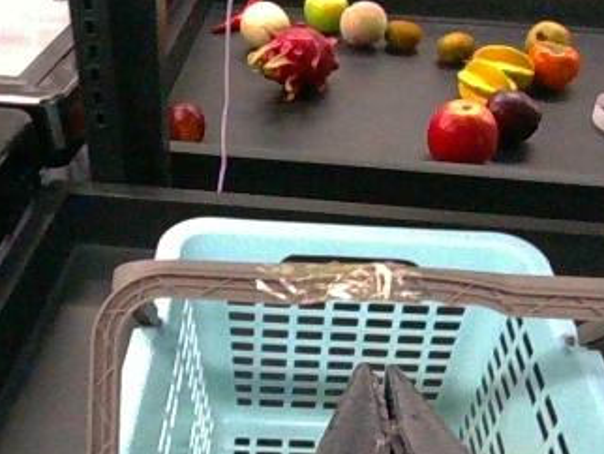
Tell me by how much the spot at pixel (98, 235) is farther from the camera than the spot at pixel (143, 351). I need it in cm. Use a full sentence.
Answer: In this image, the spot at pixel (98, 235) is behind the spot at pixel (143, 351) by roughly 42.6 centimetres.
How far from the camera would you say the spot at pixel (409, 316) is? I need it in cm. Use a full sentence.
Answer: The distance from the camera to the spot at pixel (409, 316) is 61.7 centimetres.
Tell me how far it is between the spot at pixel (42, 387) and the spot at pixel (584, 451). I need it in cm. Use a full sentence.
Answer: The direct distance between the spot at pixel (42, 387) and the spot at pixel (584, 451) works out to 47.6 centimetres.
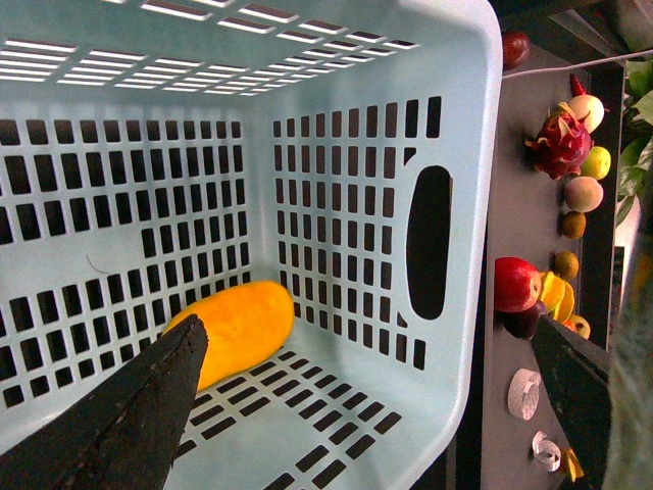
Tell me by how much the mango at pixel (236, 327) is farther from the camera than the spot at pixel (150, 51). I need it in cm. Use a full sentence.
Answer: In this image, the mango at pixel (236, 327) is behind the spot at pixel (150, 51) by roughly 13.4 centimetres.
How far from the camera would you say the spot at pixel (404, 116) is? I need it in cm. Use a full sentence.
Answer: The distance from the camera to the spot at pixel (404, 116) is 26.2 centimetres.
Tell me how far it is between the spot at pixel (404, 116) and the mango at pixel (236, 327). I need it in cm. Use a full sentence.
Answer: The direct distance between the spot at pixel (404, 116) and the mango at pixel (236, 327) works out to 20.3 centimetres.
